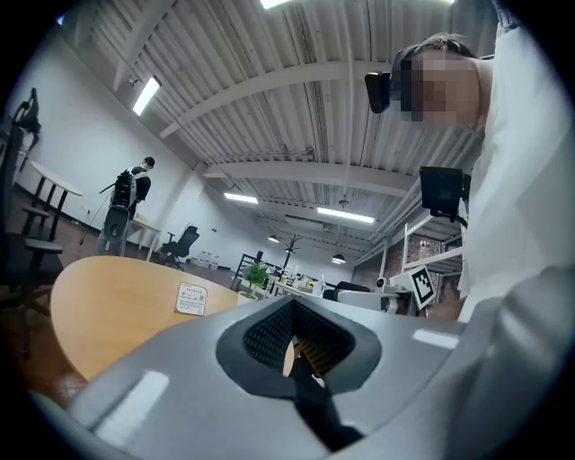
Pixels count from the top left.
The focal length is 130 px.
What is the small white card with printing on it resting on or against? The white card is on the light wooden table.
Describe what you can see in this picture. A fisheye view over your grey gripper shows a large indoor workspace with a light wooden table, office chairs, a person with a backpack standing in the background, and another person with a blurred face wearing head-mounted gear close by on the right.
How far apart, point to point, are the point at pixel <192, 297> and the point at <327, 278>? 5.03 metres
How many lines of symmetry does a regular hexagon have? A regular hexagon has six lines of symmetry.
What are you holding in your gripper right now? Nothing that I can see.
